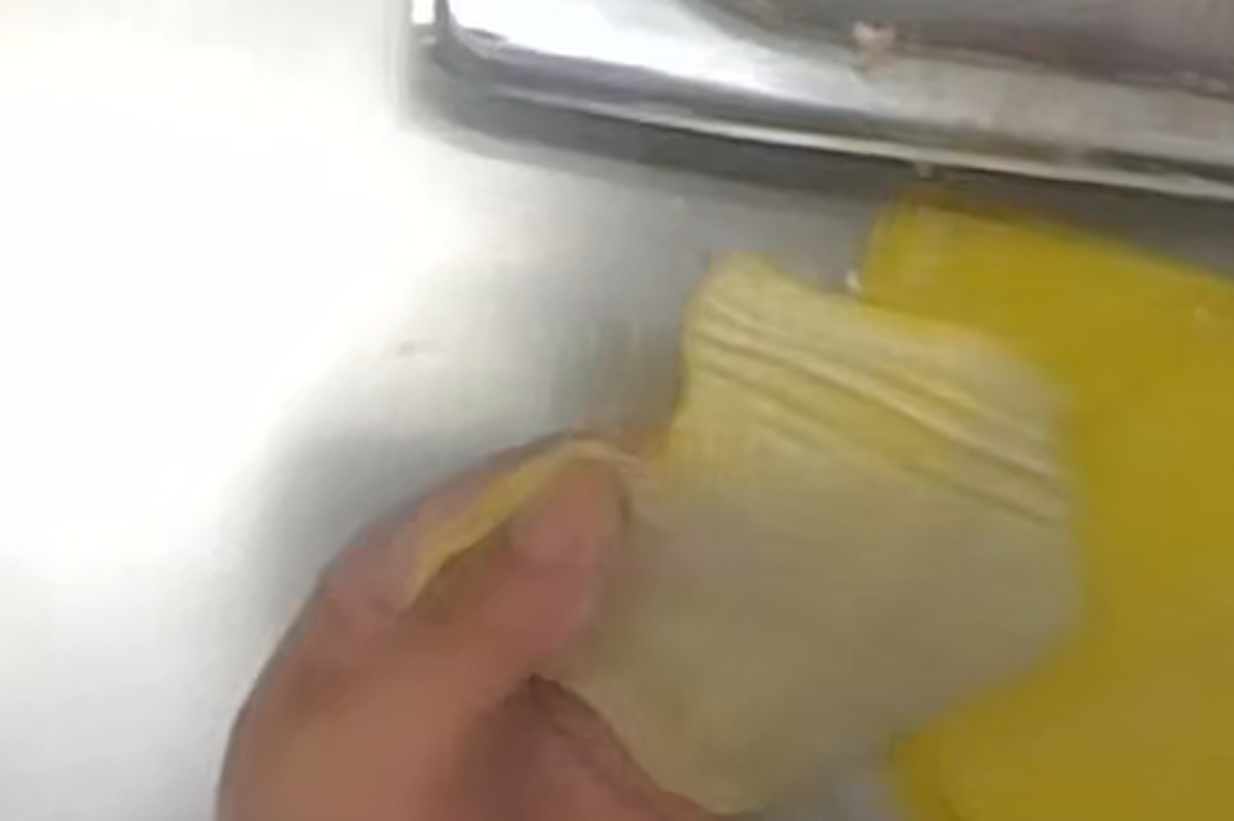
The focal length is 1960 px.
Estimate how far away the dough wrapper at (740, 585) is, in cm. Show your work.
Opposite edges: (605, 724), (1001, 345)
Physical span ~ 8.0 cm
Span in the image = sqrt((1001 - 605)**2 + (724 - 345)**2) = 548 px
Distance = focal length * physical span / span in the image = 1960 * 8.0 / 548 = 28.6 cm
